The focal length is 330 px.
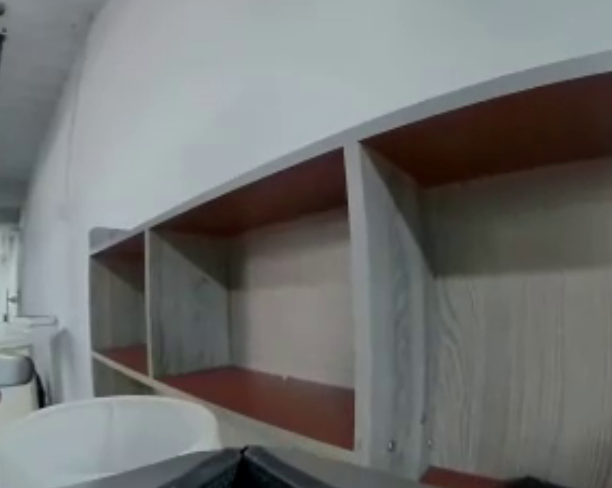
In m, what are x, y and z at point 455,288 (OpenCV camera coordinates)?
(0.142, 0.040, 0.300)

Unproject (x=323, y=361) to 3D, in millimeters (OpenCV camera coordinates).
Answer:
(23, 141, 377)

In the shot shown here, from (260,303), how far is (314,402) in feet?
0.601

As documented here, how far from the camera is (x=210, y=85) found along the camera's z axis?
59.7 cm

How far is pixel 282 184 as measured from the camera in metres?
0.299

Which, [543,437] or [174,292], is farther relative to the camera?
[174,292]

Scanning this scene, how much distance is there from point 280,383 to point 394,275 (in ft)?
0.750

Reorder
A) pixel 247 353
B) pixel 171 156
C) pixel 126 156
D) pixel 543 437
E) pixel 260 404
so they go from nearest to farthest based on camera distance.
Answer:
pixel 543 437
pixel 260 404
pixel 247 353
pixel 171 156
pixel 126 156

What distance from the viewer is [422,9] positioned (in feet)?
1.106

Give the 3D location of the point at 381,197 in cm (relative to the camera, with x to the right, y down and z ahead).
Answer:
(5.4, -3.4, 23.6)

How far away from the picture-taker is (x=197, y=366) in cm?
43.8

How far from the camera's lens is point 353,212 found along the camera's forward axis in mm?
217

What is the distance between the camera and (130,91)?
0.882m

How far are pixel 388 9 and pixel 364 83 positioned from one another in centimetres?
10.2

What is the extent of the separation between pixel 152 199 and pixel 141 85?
0.398m

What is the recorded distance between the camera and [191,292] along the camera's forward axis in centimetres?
45.1

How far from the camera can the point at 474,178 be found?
29.5 centimetres

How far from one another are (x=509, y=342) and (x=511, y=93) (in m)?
0.205

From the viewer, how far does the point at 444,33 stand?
1.051ft

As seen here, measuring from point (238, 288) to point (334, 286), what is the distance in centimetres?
17.4

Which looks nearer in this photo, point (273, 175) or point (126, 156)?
point (273, 175)

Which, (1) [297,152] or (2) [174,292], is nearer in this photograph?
(1) [297,152]

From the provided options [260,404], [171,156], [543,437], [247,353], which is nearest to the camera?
[543,437]
